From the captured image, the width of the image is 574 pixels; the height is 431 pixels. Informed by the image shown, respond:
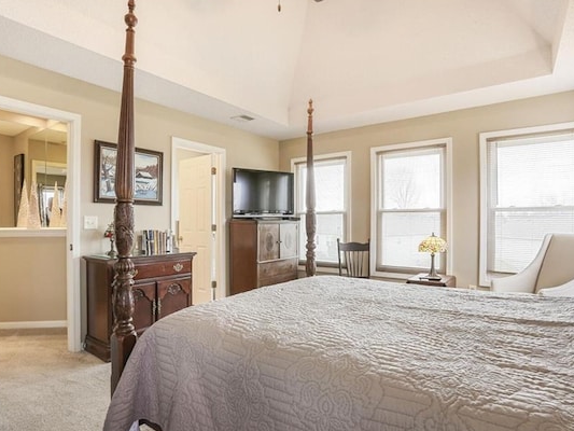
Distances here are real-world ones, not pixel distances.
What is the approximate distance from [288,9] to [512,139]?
9.35ft

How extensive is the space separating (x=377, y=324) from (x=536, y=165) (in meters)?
3.52

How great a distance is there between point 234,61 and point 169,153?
4.20ft

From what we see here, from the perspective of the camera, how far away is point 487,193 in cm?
408

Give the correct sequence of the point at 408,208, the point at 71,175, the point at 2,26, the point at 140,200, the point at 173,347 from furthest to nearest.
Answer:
the point at 408,208
the point at 140,200
the point at 71,175
the point at 2,26
the point at 173,347

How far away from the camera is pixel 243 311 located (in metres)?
1.54

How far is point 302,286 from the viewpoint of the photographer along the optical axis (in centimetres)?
224

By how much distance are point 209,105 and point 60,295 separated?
2.88 m

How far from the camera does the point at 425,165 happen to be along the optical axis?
14.9 feet

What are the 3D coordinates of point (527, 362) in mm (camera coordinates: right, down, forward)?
(700, 430, 1034)

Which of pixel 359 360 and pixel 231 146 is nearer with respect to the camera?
pixel 359 360

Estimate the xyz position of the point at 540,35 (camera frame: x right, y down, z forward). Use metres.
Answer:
(2.26, -1.61, 3.22)

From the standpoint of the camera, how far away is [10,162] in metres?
4.63

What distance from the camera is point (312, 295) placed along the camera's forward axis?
196 cm

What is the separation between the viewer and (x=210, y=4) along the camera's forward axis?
3236 mm

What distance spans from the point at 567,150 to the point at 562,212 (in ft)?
2.12

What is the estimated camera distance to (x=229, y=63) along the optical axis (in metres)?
3.82

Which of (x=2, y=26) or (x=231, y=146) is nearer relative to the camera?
(x=2, y=26)

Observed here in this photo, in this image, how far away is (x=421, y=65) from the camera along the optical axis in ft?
12.6

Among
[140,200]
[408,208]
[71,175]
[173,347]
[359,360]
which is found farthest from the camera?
[408,208]

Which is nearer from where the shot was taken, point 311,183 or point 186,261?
point 311,183

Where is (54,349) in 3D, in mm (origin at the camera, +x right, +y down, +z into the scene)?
(-2227, 1283, 3248)

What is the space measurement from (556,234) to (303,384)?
133 inches
